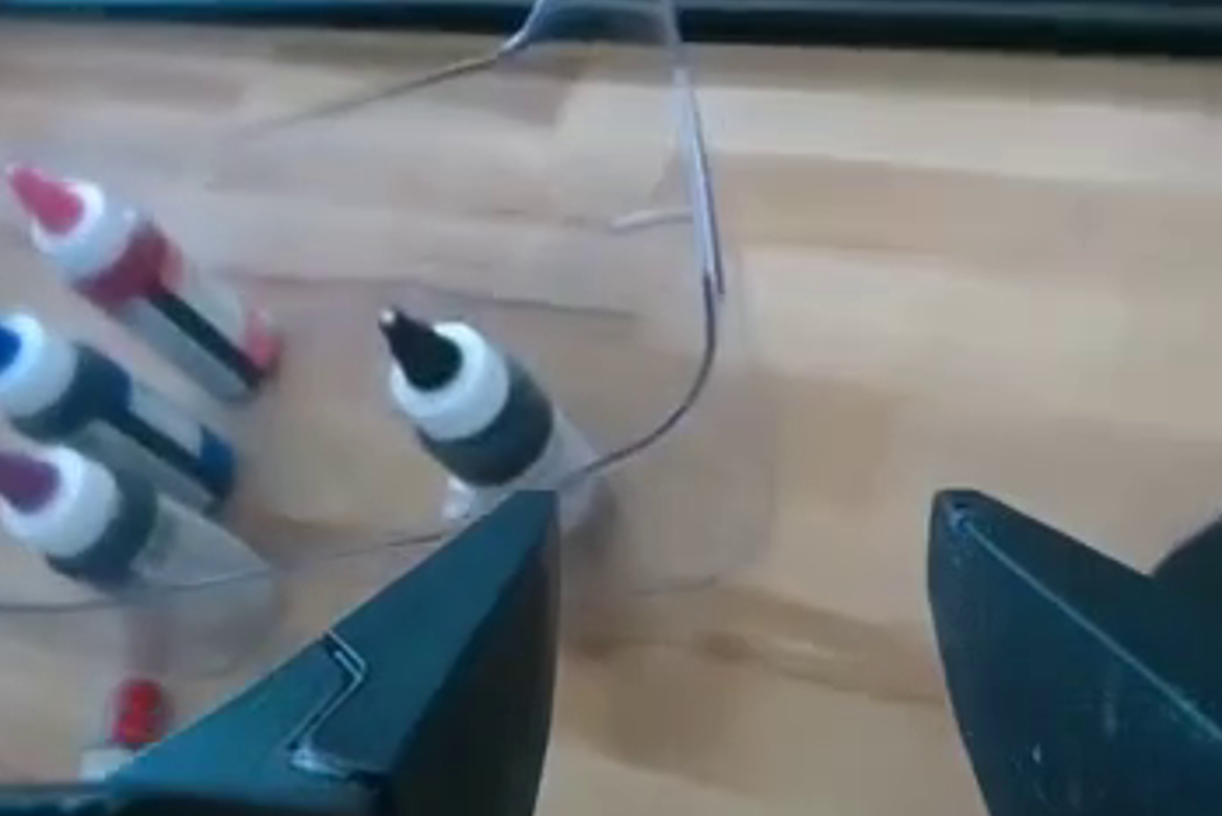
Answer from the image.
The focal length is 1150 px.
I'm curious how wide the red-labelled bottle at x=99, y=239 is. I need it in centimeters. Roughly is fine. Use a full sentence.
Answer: Side to side, the width of the red-labelled bottle at x=99, y=239 is about 3 centimeters.
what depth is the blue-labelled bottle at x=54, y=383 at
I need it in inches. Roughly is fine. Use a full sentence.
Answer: Looking through the camera, the blue-labelled bottle at x=54, y=383 is about 14 inches away.
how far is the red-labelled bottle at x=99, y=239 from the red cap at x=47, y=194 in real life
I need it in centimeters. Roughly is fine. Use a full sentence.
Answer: The red-labelled bottle at x=99, y=239 lies at a distance from the red cap at x=47, y=194 of about 2 centimeters.
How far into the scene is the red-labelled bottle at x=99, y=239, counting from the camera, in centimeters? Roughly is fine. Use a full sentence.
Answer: The red-labelled bottle at x=99, y=239 lies at roughly 37 centimeters from the camera.
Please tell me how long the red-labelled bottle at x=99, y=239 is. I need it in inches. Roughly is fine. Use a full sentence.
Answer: Based on the photo, the length of the red-labelled bottle at x=99, y=239 is estimated at 5 inches.
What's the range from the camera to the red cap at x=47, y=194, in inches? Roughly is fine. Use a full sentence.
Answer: The red cap at x=47, y=194 sits 14 inches from the camera.
